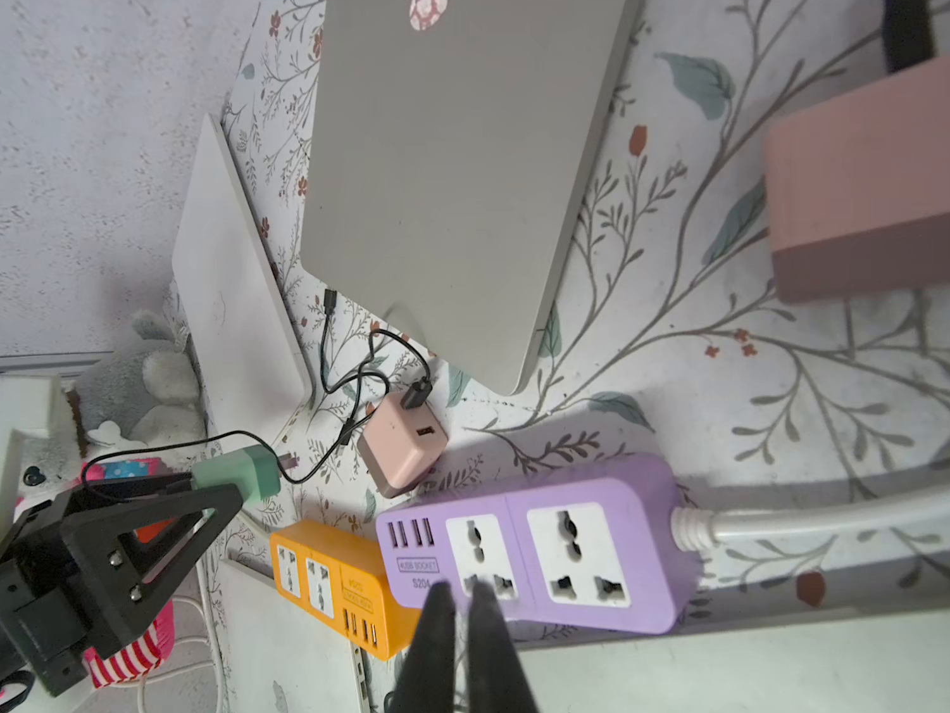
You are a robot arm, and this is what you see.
Q1. Fingertip proximity: the charger at pixel x=256, y=475 or the purple power strip at pixel x=536, y=541?
A1. The closer one is the purple power strip.

